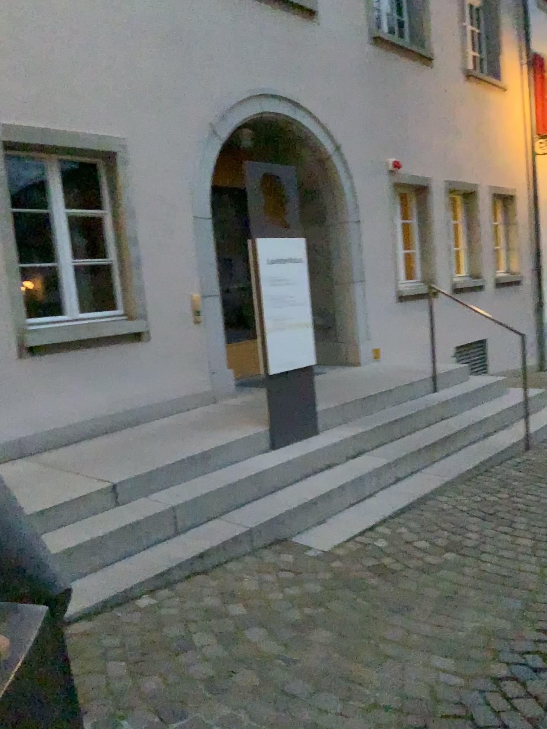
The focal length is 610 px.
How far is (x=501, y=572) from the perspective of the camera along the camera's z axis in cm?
307

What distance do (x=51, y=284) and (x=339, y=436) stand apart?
7.98 ft

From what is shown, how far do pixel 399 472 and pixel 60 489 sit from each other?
7.74 feet

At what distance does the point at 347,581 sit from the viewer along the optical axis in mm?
2998

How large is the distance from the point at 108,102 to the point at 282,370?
2.49 metres

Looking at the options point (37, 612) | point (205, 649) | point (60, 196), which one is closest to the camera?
point (37, 612)

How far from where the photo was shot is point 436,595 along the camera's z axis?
2.84 metres

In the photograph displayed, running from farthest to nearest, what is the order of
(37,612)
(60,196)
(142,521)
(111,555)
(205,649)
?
(60,196) → (142,521) → (111,555) → (205,649) → (37,612)

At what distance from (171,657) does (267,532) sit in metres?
1.23

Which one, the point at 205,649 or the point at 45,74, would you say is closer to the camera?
the point at 205,649

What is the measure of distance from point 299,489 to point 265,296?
52.7 inches

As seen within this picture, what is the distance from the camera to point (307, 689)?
2.17 m

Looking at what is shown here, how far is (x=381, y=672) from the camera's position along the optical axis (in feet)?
7.44

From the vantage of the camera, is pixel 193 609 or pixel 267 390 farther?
pixel 267 390

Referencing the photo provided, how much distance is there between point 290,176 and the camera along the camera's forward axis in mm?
4449

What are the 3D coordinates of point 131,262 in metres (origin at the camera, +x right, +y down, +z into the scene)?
(-1.14, -0.77, 4.91)

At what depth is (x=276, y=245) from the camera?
4293 mm

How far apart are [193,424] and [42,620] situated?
354cm

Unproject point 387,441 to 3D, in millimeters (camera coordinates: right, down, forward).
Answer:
(925, 682, 4871)

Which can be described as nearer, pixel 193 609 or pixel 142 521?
pixel 193 609

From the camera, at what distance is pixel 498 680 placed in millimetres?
2213

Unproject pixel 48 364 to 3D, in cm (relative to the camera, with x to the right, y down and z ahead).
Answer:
(-163, 6, 442)

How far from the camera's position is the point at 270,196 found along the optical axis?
4.28 meters
